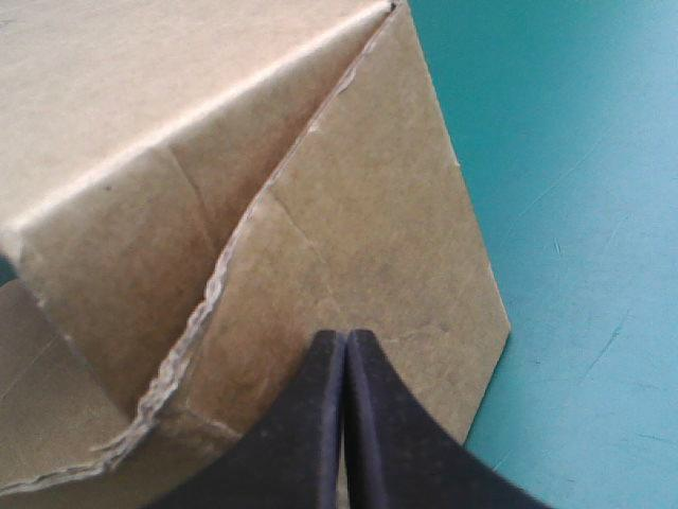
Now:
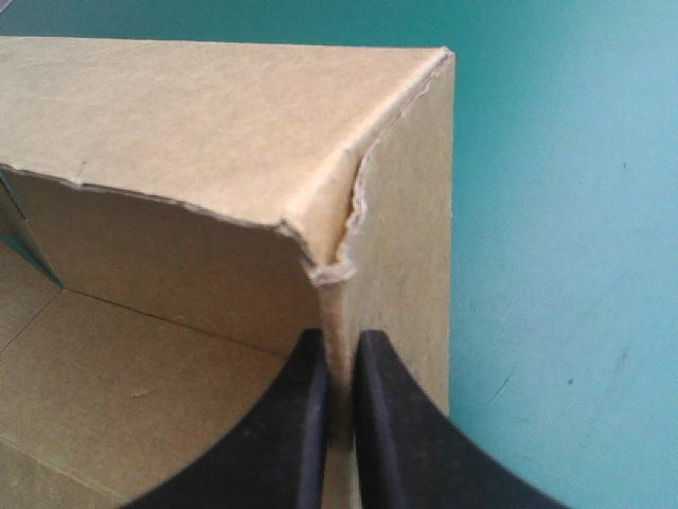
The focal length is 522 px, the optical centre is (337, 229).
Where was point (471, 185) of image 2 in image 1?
[540, 112]
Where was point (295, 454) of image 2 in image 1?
on the gripper
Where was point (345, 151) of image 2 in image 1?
moved
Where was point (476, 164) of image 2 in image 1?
[543, 91]
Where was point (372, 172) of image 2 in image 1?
moved
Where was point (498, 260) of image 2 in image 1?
[585, 188]
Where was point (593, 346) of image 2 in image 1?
out of view
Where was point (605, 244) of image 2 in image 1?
out of view
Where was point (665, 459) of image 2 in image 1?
out of view
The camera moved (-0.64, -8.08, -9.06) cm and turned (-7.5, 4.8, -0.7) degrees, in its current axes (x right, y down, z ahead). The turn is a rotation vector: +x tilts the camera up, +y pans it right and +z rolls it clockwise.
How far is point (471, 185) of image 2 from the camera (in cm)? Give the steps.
In image 1: (540, 112)
Lens distortion: small
With the camera's turn undone = (540, 112) rotated by (7.5, -4.8, 0.7) degrees = (500, 44)
Disparity in y = 44 − 185 = -141 px
Pixels from centre = 44 − 229 = -185 px
Depth = (focal length × move down − pixels from centre × move ahead) / disparity = (522 × (-8.08) − (-185) × (-9.06)) / (-141) = (-4217.76 − 1676.1) / (-141) = -5893.86 / (-141) = 41.8 cm
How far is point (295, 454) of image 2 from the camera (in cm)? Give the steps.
In image 1: it moves with the camera, so can't triangulate
Estimated depth ≈ 7.1 cm
